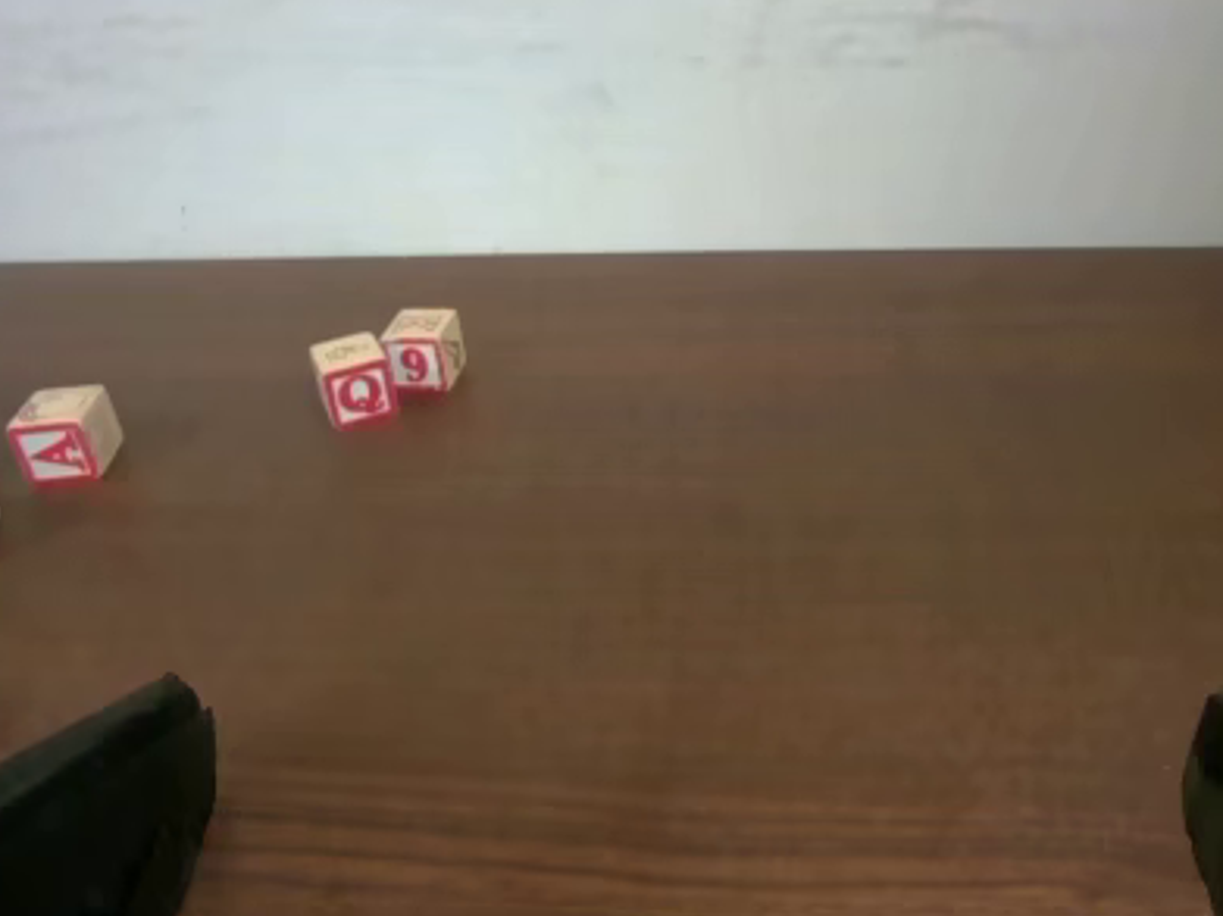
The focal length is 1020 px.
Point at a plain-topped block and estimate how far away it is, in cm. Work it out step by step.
Position in the image: (67, 436)
Opposite edges: (60, 387), (69, 484)
Span in the image = √((69 − 60)² + (484 − 387)²) = 97 px
True span ≈ 4.1 cm
Distance = focal length × true span ÷ span in the image = 1020 × 4.1 ÷ 97 = 43.1 cm
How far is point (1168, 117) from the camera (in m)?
0.580
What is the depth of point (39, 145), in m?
0.610
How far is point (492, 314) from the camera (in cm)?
56.1
